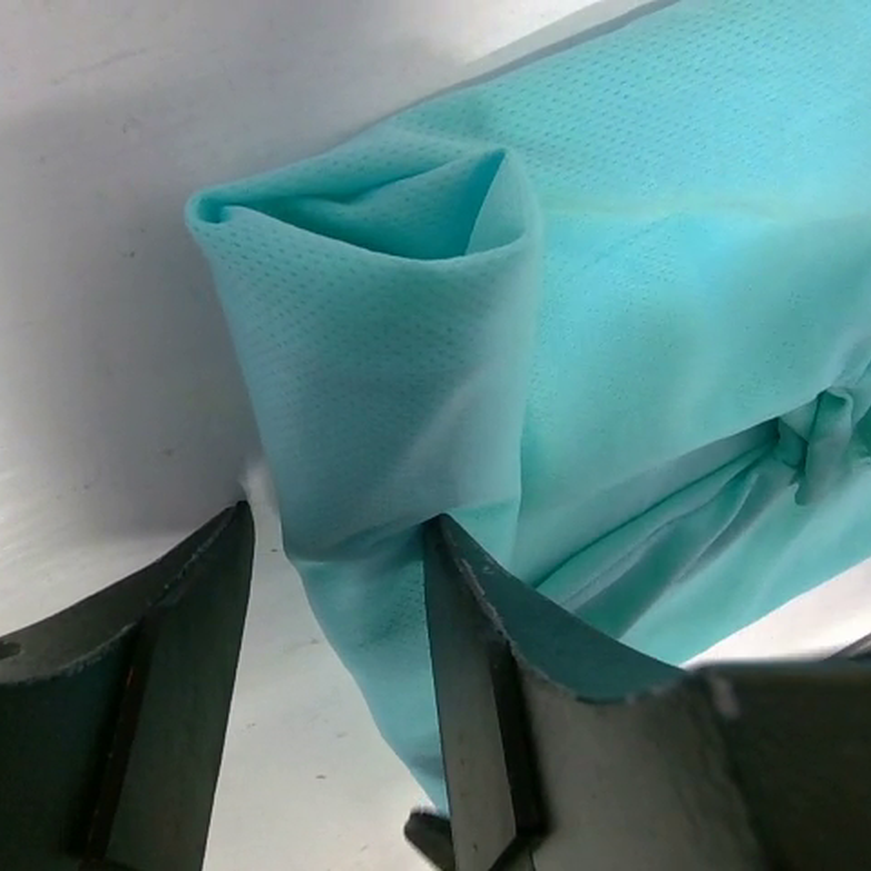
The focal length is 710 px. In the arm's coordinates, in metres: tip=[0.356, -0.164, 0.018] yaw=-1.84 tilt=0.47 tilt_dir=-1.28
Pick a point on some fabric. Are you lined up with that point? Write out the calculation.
Fabric: pixel (606, 309)
Spot straight below the gripper: (335, 524)
Error right in the image ≈ 0.062 m
Error up in the image ≈ 0.038 m
Image right, in the arm's axes = (cos(yaw), sin(yaw)) = (cos(-1.84), sin(-1.84)) = (-0.266, -0.964)
Image up, in the arm's axes = (-sin(yaw), cos(yaw)) = (0.964, -0.266)
Move = error right * image right + error up * image up = 0.062 * (-0.266, -0.964) + 0.038 * (0.964, -0.266) = (0.020, -0.070) m
New position = tip + move = (0.356, -0.164) + (0.020, -0.070) = (0.376, -0.234) m
Distance to move = sqrt(0.020^2 + (-0.070)^2) = 0.073 m
Lined up (within 0.02 m)? 0.073 >= 0.02, so no
